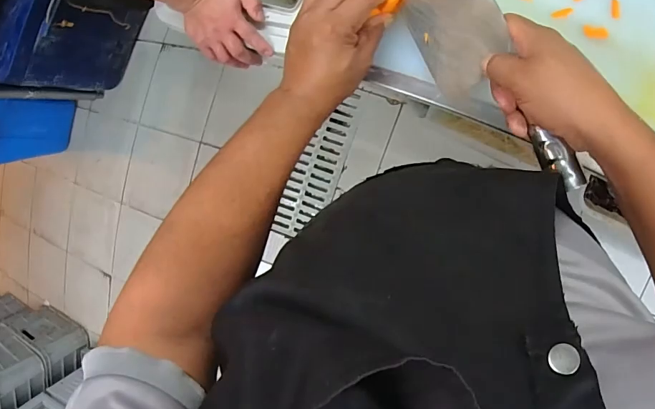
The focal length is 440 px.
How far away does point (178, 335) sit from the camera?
0.904 feet

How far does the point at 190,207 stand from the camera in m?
0.325

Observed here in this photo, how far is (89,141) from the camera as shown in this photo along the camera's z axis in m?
1.482

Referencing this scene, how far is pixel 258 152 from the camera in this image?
35.8 centimetres

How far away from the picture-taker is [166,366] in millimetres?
248

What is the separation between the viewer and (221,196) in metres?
0.334
